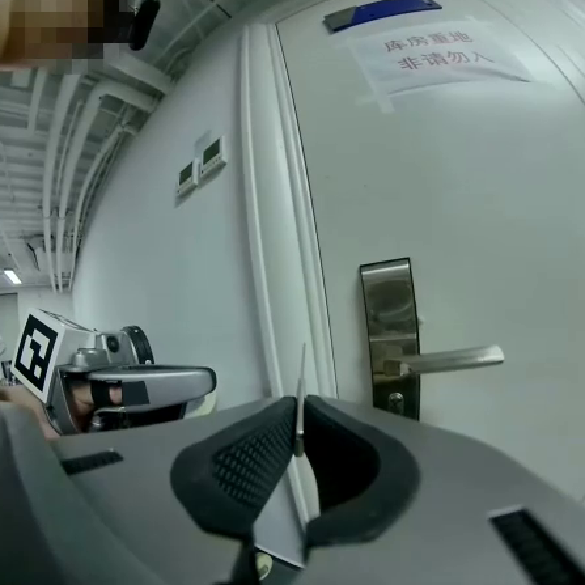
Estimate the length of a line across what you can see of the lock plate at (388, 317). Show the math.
Actual span ≈ 7.1 cm
Edges: (367, 342), (420, 338)
Apparent span = √((420 − 367)² + (342 − 338)²) = 53 px
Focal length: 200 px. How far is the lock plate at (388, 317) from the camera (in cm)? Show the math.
Distance from the camera = focal length × actual span ÷ apparent span = 200 × 7.1 ÷ 53 = 26.8 cm
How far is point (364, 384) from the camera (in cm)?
28.3
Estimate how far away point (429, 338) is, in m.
0.24
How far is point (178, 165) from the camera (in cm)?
48.8
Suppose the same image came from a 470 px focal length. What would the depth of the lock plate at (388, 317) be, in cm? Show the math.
Distance from the camera = focal length × actual span ÷ apparent span = 470 × 7.1 ÷ 53 = 63.0 cm
